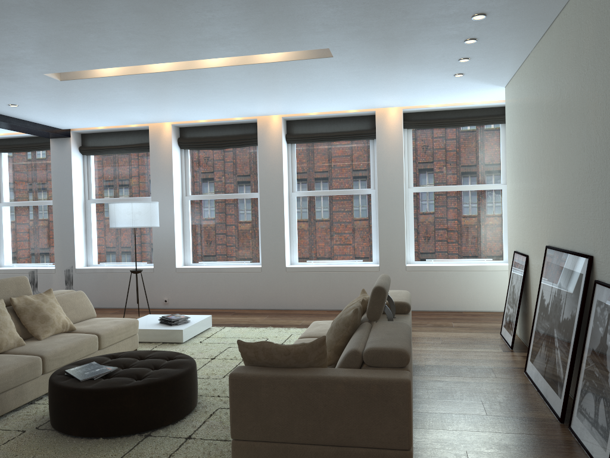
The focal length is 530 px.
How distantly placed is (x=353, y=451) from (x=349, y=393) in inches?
12.2

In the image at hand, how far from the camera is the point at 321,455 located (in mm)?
2843

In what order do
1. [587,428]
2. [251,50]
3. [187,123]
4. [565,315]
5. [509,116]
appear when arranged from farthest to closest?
[187,123] → [509,116] → [251,50] → [565,315] → [587,428]

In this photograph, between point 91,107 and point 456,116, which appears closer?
point 91,107

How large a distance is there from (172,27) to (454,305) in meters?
5.51

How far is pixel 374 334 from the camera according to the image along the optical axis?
334cm

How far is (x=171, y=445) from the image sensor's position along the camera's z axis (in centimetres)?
336

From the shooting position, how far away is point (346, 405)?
2.81 m

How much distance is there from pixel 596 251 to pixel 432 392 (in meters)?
1.68

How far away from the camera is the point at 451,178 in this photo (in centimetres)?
807

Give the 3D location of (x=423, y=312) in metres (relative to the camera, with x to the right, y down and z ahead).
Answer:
(1.74, 1.22, 7.78)

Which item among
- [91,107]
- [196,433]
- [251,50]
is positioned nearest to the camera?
[196,433]

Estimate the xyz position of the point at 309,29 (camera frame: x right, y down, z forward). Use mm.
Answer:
(37, -1652, 4379)

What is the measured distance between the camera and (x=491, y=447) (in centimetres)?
325

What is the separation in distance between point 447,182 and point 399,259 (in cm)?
141

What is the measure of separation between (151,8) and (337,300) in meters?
5.29

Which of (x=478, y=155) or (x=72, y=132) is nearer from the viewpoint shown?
(x=478, y=155)

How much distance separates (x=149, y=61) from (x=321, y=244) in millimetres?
4220

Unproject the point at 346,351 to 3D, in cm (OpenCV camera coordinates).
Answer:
(24, 72, 310)

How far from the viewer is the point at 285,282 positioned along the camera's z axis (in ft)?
27.1

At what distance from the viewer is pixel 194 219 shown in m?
8.88

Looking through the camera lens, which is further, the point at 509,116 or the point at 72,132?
the point at 72,132

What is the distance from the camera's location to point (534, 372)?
4422 millimetres
